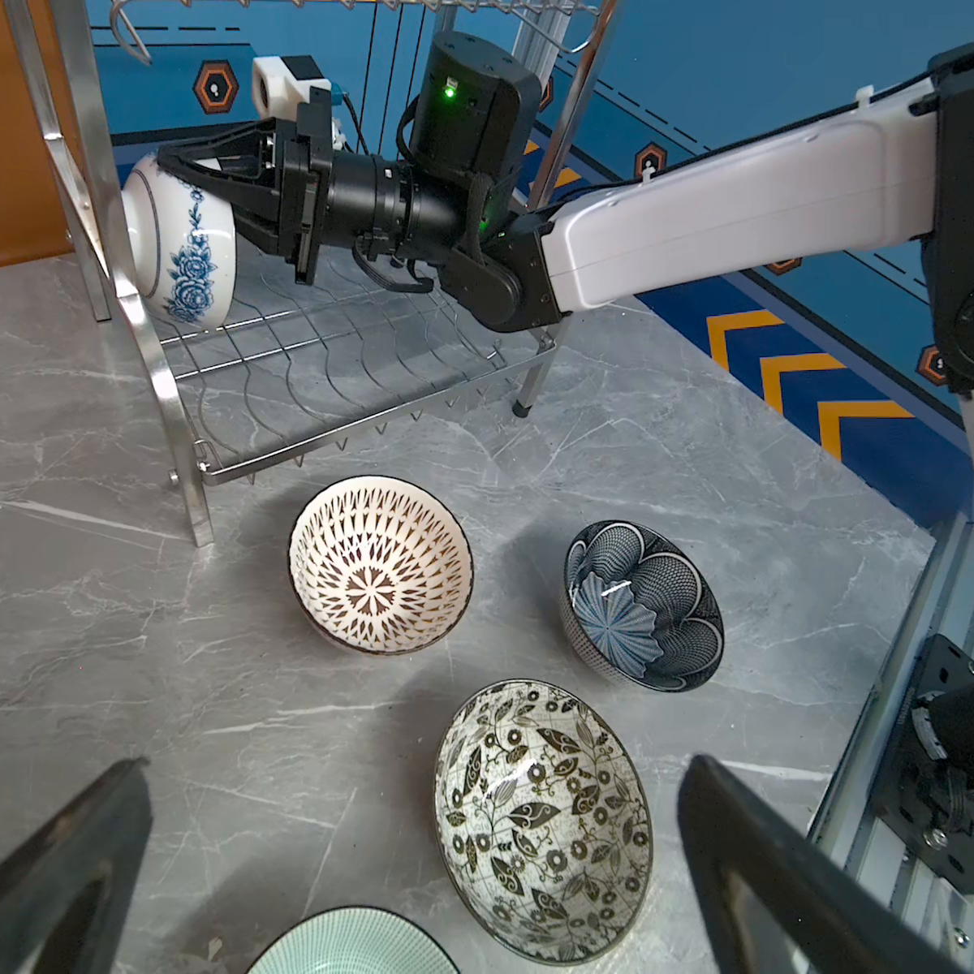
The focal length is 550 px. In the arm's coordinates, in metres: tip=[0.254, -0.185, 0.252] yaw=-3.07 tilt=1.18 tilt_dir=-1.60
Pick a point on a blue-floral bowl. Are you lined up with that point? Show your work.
Blue-floral bowl: pixel (188, 253)
Spot straight below the gripper: (304, 902)
Gap right in the picture: about -0.123 m
Gap up in the picture: about 0.302 m
Picture right, in the arm's axes = (cos(yaw), sin(yaw)) = (cos(-3.07), sin(-3.07)) = (-0.997, -0.072)
Picture up, in the arm's axes = (-sin(yaw), cos(yaw)) = (0.072, -0.997)
Move = gap right * picture right + gap up * picture up = -0.123 * (-0.997, -0.072) + 0.302 * (0.072, -0.997) = (0.144, -0.292) m
Goal = tip + move = (0.254, -0.185) + (0.144, -0.292) = (0.398, -0.477) m
Length of the move = sqrt(0.144^2 + (-0.292)^2) = 0.326 m
Lined up (within 0.02 m)? 0.326 >= 0.02, so no
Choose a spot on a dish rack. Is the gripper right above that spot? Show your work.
Dish rack: pixel (161, 381)
Spot straight below the gripper: (304, 902)
Gap right in the picture: about -0.109 m
Gap up in the picture: about 0.196 m
Picture right, in the arm's axes = (cos(yaw), sin(yaw)) = (cos(-3.07), sin(-3.07)) = (-0.997, -0.072)
Picture up, in the arm's axes = (-sin(yaw), cos(yaw)) = (0.072, -0.997)
Move = gap right * picture right + gap up * picture up = -0.109 * (-0.997, -0.072) + 0.196 * (0.072, -0.997) = (0.123, -0.188) m
Goal = tip + move = (0.254, -0.185) + (0.123, -0.188) = (0.377, -0.373) m
Length of the move = sqrt(0.123^2 + (-0.188)^2) = 0.225 m
Lined up (within 0.02 m)? 0.225 >= 0.02, so no
